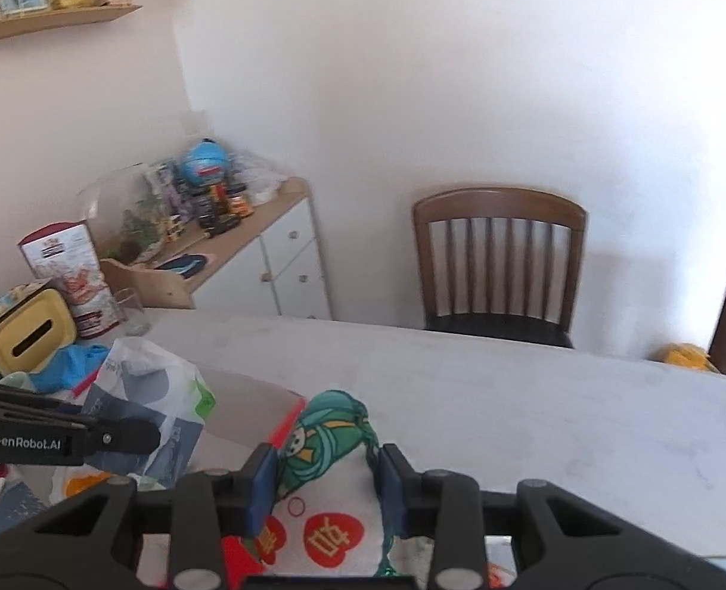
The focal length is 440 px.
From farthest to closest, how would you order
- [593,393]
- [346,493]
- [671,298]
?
[671,298], [593,393], [346,493]

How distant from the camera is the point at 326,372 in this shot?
573 mm

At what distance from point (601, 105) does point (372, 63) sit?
0.589m

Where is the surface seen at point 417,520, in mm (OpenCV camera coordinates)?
(13, 50, 90)

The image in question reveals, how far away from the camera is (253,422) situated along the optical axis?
428 millimetres

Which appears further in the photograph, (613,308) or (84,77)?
(613,308)

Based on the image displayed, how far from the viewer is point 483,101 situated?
3.355 feet

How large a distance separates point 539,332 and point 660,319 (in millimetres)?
442

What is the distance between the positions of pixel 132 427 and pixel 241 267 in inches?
30.69

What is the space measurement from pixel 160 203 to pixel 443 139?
0.737 m

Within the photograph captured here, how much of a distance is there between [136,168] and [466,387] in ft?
2.901

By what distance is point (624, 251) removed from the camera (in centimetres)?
109.3

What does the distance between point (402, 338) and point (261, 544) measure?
504 millimetres

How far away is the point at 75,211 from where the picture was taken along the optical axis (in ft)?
2.602

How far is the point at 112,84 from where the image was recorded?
36.81 inches

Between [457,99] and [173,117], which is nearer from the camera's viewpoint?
[457,99]

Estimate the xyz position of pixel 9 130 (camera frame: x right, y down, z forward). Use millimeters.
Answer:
(-732, -383, 674)

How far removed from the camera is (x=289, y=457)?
129 millimetres

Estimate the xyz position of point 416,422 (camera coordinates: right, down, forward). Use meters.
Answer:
(0.061, 0.140, 0.475)

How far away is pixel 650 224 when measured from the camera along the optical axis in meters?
1.028

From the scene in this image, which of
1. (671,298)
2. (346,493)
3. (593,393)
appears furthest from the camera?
(671,298)

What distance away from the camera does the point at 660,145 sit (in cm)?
91.5

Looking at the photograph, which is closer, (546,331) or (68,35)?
(68,35)
